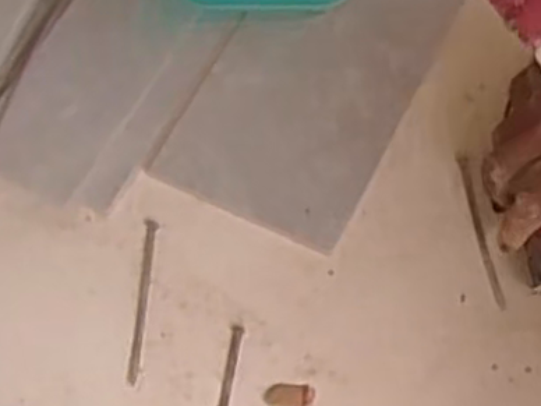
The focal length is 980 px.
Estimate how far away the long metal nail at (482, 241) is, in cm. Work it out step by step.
Opposite edges: (464, 154), (501, 310)
True span ≈ 10.3 cm
Span in the image = √((501 − 464)² + (310 − 154)²) = 160 px
Distance = focal length × true span / span in the image = 980 × 10.3 / 160 = 63.1 cm
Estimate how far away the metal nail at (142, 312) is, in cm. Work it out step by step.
Opposite edges: (152, 218), (132, 386)
True span ≈ 10.8 cm
Span in the image = √((152 − 132)² + (386 − 218)²) = 169 px
Distance = focal length × true span / span in the image = 980 × 10.8 / 169 = 62.6 cm
